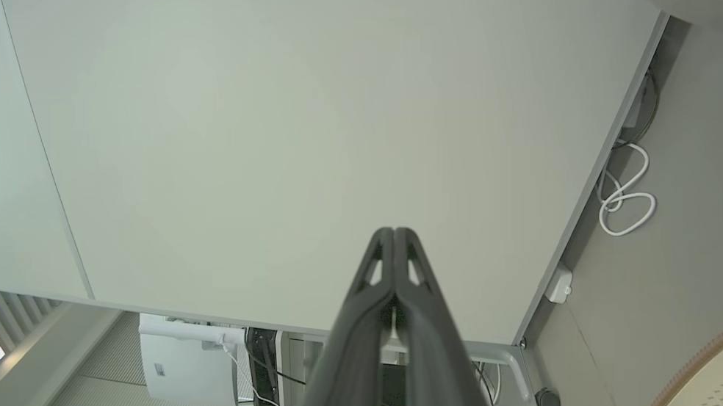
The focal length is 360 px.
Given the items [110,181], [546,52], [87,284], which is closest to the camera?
[546,52]

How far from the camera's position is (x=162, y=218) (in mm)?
854

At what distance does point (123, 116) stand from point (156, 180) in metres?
0.141

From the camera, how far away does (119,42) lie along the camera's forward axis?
2.205ft

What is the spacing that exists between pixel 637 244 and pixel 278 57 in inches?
29.91

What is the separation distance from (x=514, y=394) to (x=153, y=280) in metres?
1.082

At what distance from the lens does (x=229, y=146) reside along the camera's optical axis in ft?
2.461

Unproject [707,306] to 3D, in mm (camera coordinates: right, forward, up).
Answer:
(519, 469, -155)

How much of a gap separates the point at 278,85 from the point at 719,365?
2.437 feet

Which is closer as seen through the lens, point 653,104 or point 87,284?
point 653,104

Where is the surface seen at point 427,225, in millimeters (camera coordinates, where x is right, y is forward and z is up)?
(147, 794, -51)

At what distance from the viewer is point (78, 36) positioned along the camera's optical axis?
2.208 ft

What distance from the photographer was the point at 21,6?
0.658m

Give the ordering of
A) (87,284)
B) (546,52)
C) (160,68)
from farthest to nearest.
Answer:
(87,284), (160,68), (546,52)

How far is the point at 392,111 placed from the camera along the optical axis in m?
0.682

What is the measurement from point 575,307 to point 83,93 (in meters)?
1.143

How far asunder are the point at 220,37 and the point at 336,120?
239 mm

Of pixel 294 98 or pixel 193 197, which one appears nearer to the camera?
pixel 294 98

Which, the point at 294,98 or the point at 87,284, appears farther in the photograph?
the point at 87,284

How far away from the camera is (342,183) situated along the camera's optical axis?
0.766 m

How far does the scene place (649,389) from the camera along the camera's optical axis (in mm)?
548

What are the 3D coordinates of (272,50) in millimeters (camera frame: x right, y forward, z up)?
(-153, 654, 267)

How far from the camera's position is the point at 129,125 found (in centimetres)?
75.0
